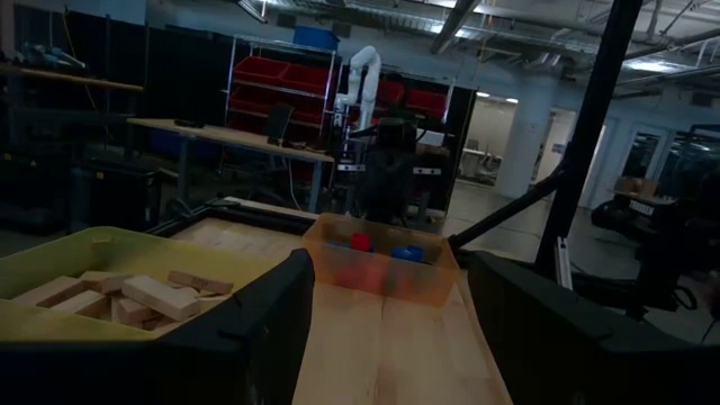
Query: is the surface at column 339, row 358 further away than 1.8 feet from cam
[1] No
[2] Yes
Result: 1
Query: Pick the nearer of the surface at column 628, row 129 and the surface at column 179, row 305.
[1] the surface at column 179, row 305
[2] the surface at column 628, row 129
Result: 1
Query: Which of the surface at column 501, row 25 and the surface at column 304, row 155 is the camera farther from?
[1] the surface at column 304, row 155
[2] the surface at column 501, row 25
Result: 2
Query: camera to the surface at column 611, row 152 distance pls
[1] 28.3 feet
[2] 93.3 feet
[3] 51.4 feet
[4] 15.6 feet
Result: 4
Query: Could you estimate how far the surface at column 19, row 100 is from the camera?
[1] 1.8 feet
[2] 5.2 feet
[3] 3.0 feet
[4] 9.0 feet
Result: 4
